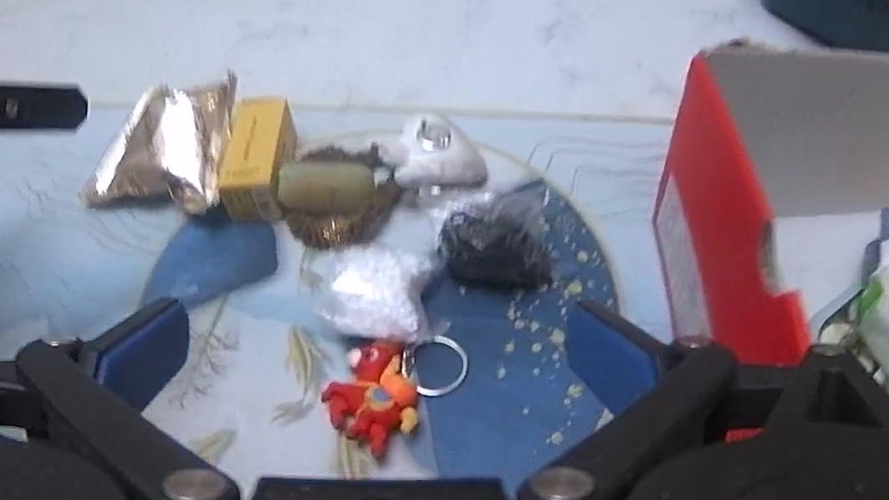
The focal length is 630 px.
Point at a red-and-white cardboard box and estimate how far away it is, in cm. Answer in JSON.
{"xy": [792, 146], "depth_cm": 26.6}
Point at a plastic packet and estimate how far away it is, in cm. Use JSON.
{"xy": [489, 237], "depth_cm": 27.8}
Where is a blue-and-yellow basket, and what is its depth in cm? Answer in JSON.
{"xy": [824, 3], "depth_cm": 37.3}
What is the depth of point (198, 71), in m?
0.466
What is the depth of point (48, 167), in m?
0.408
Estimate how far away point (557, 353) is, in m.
0.271
